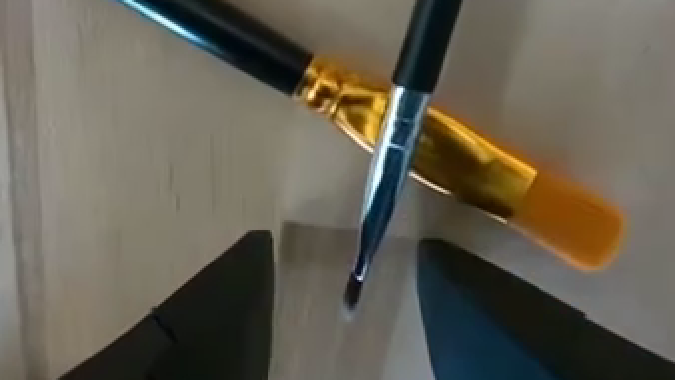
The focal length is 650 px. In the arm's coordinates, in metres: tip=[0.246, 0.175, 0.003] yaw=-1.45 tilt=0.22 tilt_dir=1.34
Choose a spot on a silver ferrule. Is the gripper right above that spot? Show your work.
Silver ferrule: at (392, 161)
Where the gripper would land: (349, 261)
Offset right in the image ≈ 0.007 m
Offset up in the image ≈ 0.020 m
Image right, in the arm's axes = (cos(yaw), sin(yaw)) = (cos(-1.45), sin(-1.45)) = (0.121, -0.993)
Image up, in the arm's axes = (-sin(yaw), cos(yaw)) = (0.993, 0.121)
Move = offset right · image right + offset up · image up = 0.007 · (0.121, -0.993) + 0.020 · (0.993, 0.121) = (0.021, -0.005) m
Target = tip + move = (0.246, 0.175) + (0.021, -0.005) = (0.267, 0.170) m
Length of the move = √(0.021² + (-0.005)²) = 0.022 m
Lined up (within 0.02 m)? 0.022 ≥ 0.02, so no
